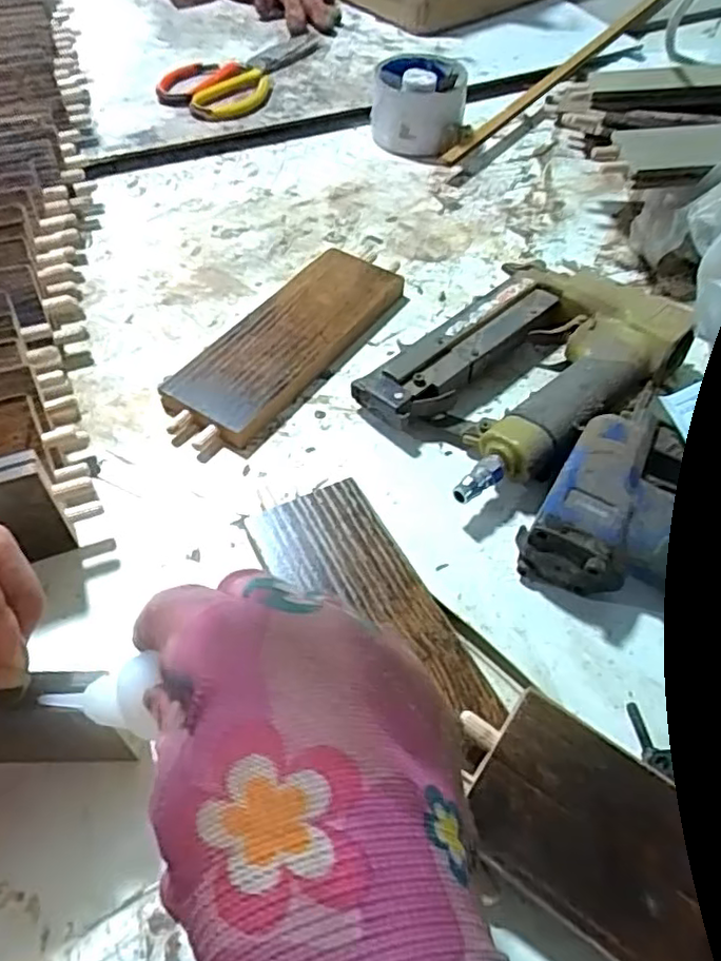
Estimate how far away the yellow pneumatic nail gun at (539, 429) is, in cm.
41.3
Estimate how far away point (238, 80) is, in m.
0.66
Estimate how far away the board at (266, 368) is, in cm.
44.2
